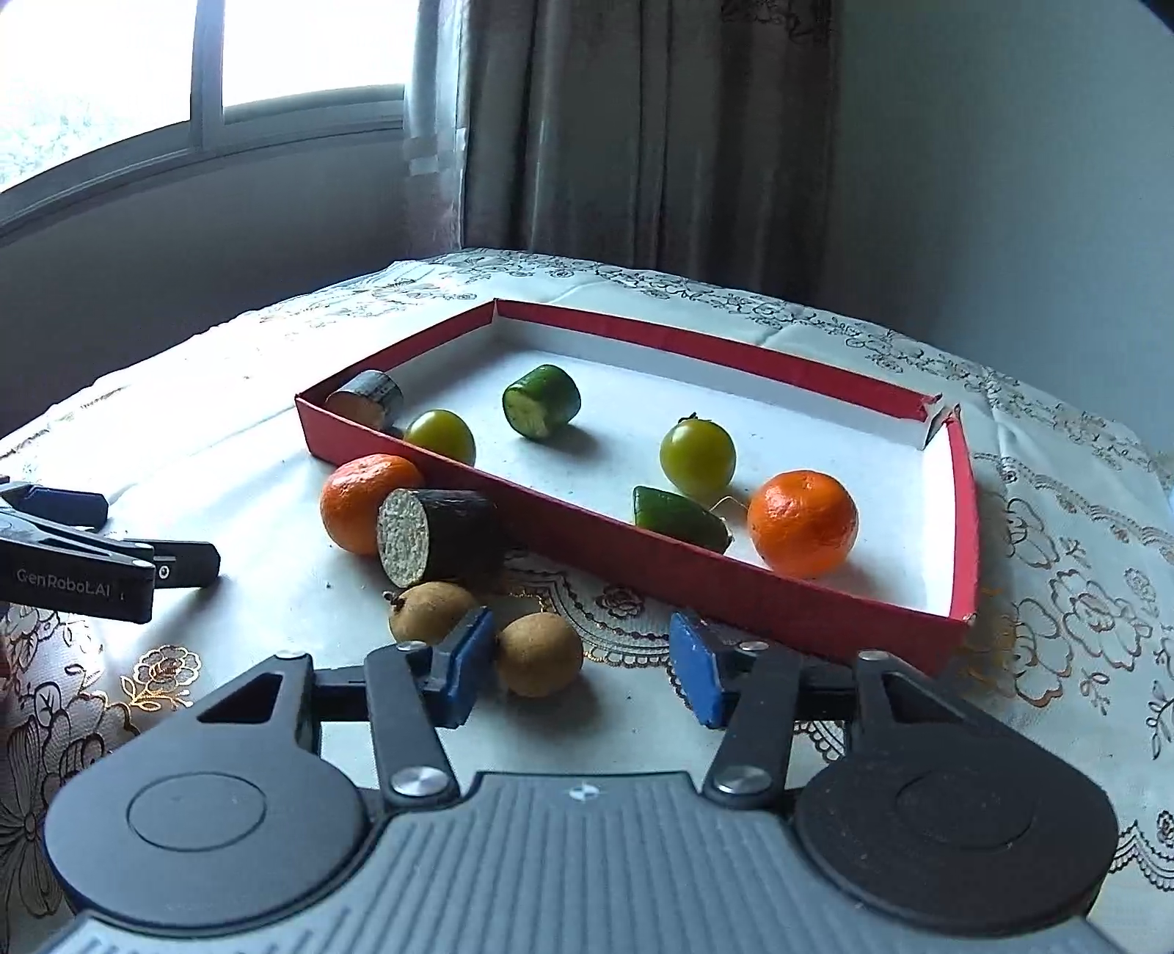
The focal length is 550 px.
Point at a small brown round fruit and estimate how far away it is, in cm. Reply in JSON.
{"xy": [540, 654], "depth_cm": 15.5}
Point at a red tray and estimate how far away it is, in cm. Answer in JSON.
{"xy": [734, 588], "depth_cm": 17.5}
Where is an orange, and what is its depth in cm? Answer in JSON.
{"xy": [360, 500], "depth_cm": 19.3}
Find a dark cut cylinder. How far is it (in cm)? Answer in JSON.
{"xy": [441, 536], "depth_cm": 17.5}
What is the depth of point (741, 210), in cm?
105.2
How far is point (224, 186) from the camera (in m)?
0.671
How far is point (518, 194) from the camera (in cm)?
76.2
